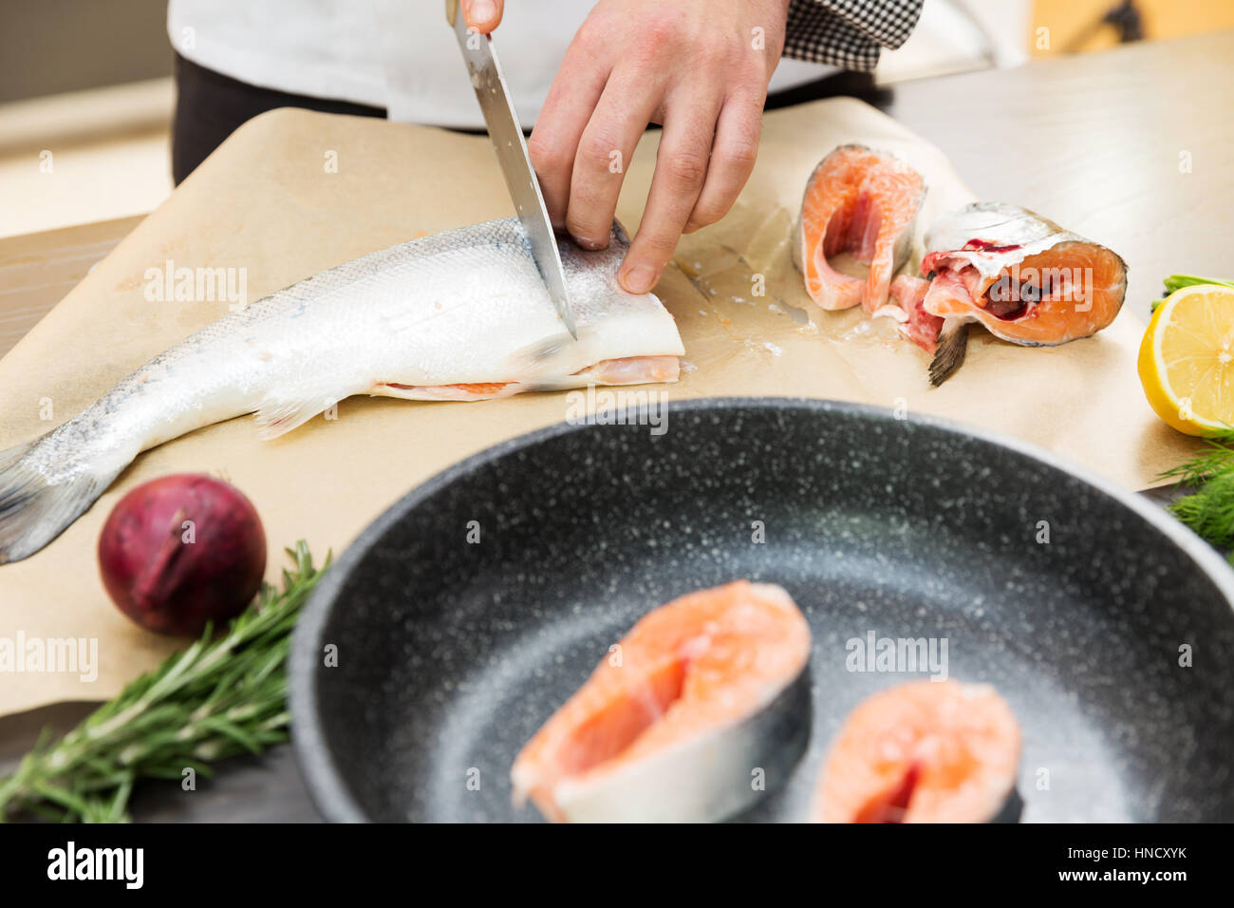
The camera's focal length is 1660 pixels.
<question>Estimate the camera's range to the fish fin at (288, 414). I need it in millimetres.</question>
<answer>802 mm</answer>
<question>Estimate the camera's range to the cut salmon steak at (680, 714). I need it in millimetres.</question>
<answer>558 mm</answer>
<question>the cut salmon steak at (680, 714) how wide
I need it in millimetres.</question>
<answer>71 mm</answer>
